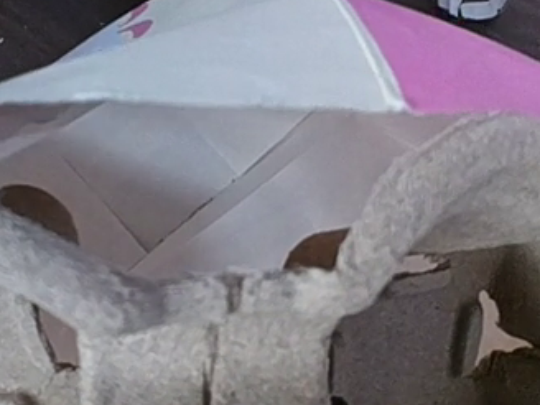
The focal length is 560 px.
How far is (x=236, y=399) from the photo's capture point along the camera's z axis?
0.201 feet

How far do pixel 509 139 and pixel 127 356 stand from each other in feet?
0.164

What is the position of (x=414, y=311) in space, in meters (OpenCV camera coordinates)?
(0.024, 0.019, 0.092)

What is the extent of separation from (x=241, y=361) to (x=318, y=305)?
0.011 metres

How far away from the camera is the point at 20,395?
9.2 cm

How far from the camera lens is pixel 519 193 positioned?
2.67 inches

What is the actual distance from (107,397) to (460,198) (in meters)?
0.046

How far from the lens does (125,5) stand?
40.0 cm

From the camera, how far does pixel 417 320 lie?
9.3 cm

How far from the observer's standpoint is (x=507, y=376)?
0.114 metres

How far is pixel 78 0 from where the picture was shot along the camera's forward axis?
0.405 m

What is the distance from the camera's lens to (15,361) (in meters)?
0.088

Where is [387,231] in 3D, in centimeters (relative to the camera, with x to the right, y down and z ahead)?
(1.2, 0.3, 5.6)

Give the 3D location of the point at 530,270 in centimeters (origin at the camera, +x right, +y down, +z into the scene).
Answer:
(5.1, 1.4, 10.1)

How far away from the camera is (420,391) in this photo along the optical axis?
0.329ft

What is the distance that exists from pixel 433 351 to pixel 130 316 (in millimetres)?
63

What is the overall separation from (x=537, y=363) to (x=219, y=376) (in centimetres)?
8.4
